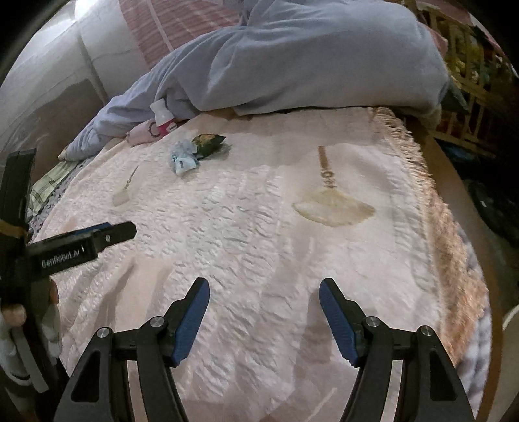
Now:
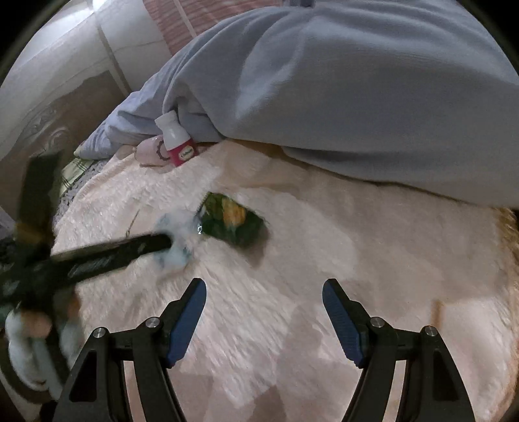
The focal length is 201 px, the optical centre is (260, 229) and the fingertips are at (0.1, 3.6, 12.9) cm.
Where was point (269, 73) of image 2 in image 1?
[222, 67]
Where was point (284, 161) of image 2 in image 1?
[236, 119]
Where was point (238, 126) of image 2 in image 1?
[208, 99]
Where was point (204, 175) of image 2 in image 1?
[186, 135]
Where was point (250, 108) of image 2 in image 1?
[214, 86]
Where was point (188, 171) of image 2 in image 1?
[175, 135]
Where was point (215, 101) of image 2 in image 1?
[194, 88]
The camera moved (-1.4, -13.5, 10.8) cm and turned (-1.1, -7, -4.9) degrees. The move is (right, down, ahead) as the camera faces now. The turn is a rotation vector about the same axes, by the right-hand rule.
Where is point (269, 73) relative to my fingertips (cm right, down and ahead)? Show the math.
Same point in image 1: (222, 67)
Lens distortion: too large to triangulate
Depth ≈ 11.7 cm
Right of the camera ≈ 0.6 cm
Down from the camera ≈ -11.7 cm
Offset = (right, down, depth) - fingertips = (0.6, -11.7, 11.7) - (0.1, 3.6, 12.9) = (0.5, -15.3, -1.2) cm
Between the fingers? no
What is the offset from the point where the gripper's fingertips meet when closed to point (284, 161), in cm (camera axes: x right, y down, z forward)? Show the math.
Same point in image 1: (236, 119)
Lens distortion: too large to triangulate
Depth ≈ 22.3 cm
Right of the camera ≈ 2.7 cm
Down from the camera ≈ -8.0 cm
Offset = (right, down, depth) - fingertips = (2.7, -8.0, 22.3) - (0.1, 3.6, 12.9) = (2.6, -11.6, 9.4) cm
Between the fingers? no
